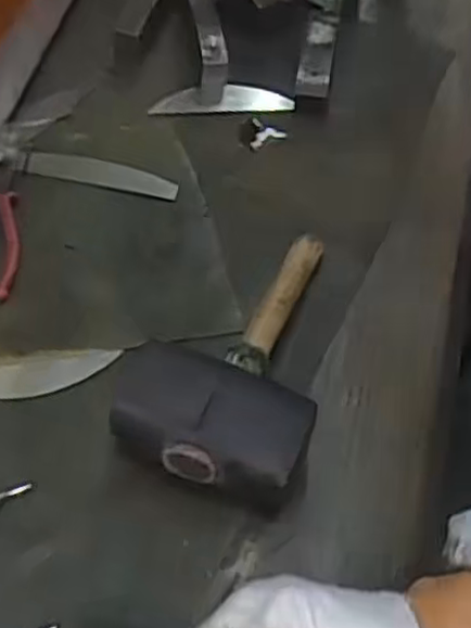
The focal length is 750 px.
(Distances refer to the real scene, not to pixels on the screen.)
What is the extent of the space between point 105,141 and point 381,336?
29.9 centimetres

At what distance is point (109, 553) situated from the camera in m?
0.442

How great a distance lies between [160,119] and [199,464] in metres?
0.373

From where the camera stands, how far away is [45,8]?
2.201 ft

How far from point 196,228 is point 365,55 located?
0.866ft

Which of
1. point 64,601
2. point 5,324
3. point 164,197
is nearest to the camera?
point 64,601

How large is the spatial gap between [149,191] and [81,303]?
0.128 metres

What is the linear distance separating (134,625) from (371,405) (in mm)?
216

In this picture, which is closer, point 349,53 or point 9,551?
point 9,551

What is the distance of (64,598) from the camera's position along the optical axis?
420 mm

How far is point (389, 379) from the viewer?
532 millimetres

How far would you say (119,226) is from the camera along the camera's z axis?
0.604m

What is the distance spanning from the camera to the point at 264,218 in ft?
2.024

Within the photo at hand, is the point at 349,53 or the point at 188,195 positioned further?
the point at 349,53

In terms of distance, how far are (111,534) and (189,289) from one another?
20.1cm

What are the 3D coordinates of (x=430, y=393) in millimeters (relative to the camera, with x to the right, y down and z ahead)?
(138, 56, 527)

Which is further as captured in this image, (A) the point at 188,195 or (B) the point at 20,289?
(A) the point at 188,195

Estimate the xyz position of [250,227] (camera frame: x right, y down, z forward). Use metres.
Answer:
(0.012, -0.070, 0.607)

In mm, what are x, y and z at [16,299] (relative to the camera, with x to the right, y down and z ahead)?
(-160, -10, 552)

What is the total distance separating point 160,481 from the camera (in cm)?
46.8

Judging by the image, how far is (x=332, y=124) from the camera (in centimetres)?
70.6

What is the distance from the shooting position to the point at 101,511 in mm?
457

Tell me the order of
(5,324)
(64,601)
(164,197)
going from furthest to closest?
1. (164,197)
2. (5,324)
3. (64,601)
